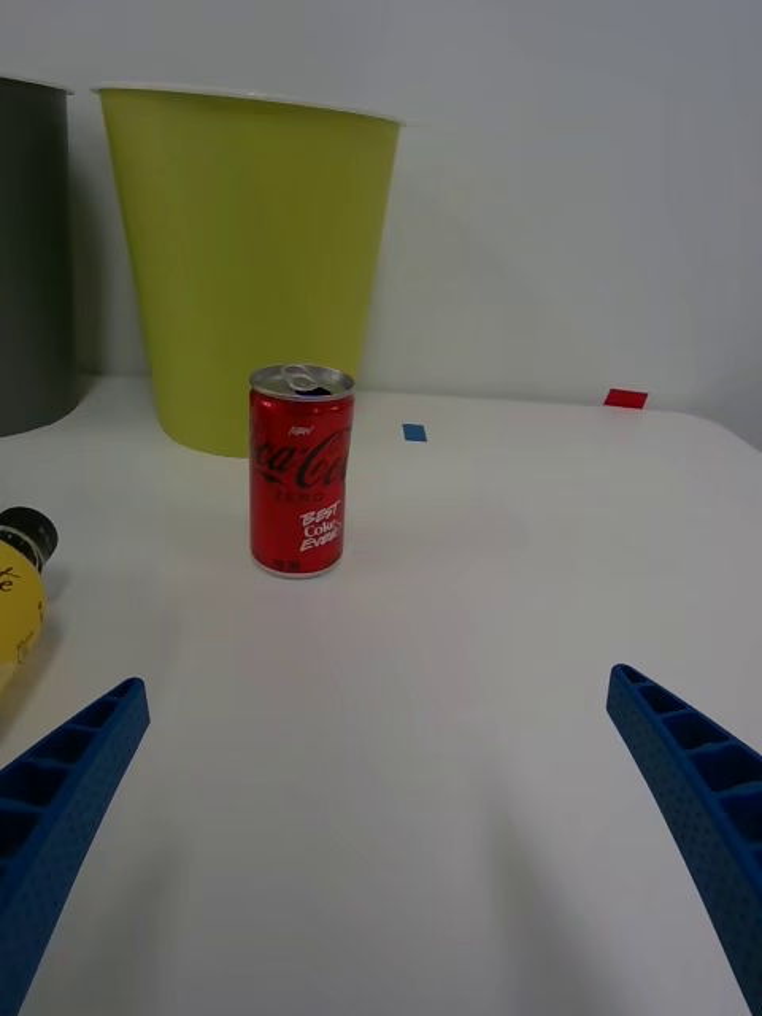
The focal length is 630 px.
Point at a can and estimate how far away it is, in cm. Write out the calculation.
Pixel: (299, 469)
Edges: (301, 365), (301, 577)
Size in pixels = 577 - 365 = 212 px
True size ≈ 11.1 cm
Distance = focal length * true size / size in pixels = 630 * 11.1 / 212 = 33.0 cm
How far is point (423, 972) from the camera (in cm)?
17.9
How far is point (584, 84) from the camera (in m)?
0.504
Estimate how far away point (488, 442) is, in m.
0.539
